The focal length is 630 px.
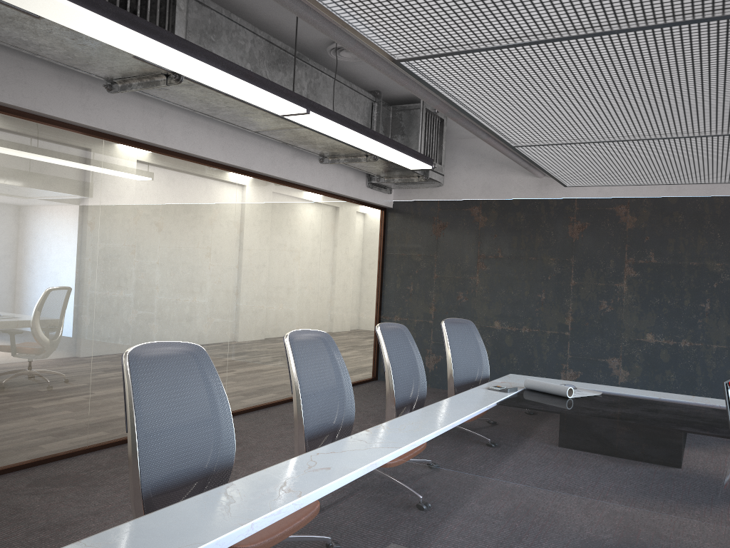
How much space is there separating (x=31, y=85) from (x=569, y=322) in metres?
6.14

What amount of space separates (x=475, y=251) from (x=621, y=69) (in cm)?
586

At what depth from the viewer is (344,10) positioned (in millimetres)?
2061

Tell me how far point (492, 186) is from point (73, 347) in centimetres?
546

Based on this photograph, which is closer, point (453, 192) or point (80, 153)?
point (80, 153)

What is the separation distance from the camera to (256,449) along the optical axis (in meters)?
5.14

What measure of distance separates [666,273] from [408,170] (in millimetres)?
3155

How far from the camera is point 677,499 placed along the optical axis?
7.07ft

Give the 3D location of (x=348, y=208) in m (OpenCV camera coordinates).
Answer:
(-0.21, -0.83, 8.08)

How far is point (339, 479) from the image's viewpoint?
2185mm

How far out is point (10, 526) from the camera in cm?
342

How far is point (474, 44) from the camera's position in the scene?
2289mm

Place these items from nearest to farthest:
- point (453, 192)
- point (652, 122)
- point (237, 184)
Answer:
point (652, 122) → point (237, 184) → point (453, 192)

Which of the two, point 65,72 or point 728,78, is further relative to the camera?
point 65,72

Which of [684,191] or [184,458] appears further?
[684,191]

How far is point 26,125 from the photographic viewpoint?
4.30m

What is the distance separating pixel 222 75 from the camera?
10.7 ft

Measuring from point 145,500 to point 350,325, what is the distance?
619 centimetres

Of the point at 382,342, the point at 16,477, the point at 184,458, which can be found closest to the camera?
the point at 184,458

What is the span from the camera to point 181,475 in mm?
2253

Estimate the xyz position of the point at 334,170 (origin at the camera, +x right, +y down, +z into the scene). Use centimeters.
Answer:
(-36, -123, 752)

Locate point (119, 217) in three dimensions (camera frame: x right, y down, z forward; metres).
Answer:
(-1.94, -0.45, 5.00)

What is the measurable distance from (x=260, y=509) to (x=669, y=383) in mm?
6506
